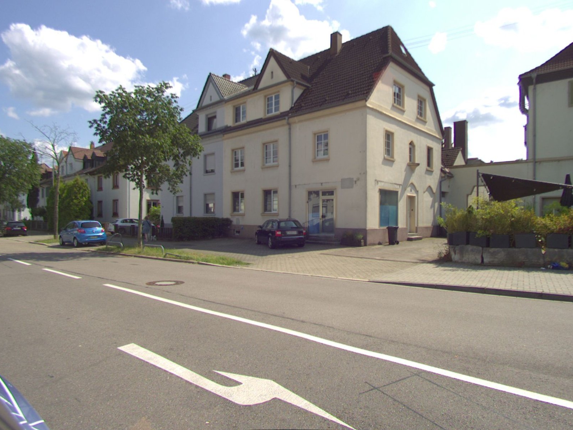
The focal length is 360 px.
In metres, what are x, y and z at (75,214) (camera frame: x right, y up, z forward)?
(-20.65, 0.09, 35.18)

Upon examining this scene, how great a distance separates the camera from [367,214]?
18.0 meters

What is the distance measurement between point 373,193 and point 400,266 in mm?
7306

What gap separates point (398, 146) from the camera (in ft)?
67.3

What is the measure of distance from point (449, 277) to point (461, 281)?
646 millimetres

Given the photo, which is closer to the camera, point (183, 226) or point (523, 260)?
point (523, 260)

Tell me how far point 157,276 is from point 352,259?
706cm

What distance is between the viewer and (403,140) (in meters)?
21.0

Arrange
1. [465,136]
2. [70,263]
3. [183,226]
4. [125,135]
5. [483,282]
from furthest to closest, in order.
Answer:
[465,136]
[183,226]
[125,135]
[70,263]
[483,282]

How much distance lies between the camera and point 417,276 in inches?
377

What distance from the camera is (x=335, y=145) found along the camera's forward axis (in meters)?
19.2

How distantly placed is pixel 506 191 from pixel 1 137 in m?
73.1

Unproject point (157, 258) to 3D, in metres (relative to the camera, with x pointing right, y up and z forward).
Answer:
(-5.19, -1.71, 14.49)

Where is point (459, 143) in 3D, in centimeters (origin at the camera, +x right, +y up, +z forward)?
(1738, 701, 3559)

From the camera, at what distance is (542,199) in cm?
2302

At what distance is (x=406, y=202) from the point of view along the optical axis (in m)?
21.4

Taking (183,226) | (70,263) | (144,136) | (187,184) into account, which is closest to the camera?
(70,263)

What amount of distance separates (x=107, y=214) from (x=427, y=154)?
34448 mm

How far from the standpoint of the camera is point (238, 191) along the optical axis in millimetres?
24839

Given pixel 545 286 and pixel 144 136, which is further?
pixel 144 136

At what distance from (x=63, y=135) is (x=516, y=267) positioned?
26.3 m

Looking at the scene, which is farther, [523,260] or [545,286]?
[523,260]

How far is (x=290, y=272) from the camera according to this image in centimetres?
1093
